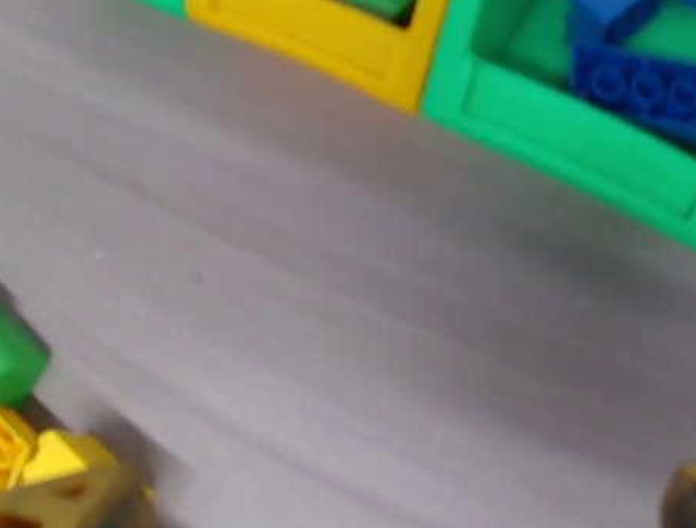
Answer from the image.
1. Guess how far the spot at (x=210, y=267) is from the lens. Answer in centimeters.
It's roughly 26.9 centimeters from the lens.
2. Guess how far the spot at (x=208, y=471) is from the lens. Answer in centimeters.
It's roughly 24.5 centimeters from the lens.
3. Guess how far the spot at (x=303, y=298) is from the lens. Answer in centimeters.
It's roughly 25.7 centimeters from the lens.
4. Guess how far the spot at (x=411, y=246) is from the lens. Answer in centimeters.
It's roughly 25.3 centimeters from the lens.
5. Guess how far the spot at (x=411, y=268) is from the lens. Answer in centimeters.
It's roughly 25.1 centimeters from the lens.
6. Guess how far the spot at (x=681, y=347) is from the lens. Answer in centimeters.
It's roughly 22.0 centimeters from the lens.
